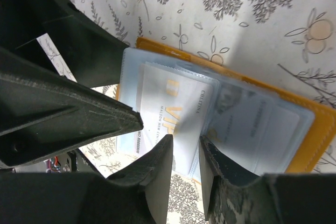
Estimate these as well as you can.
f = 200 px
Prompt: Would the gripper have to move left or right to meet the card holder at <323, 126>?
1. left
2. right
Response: 2.

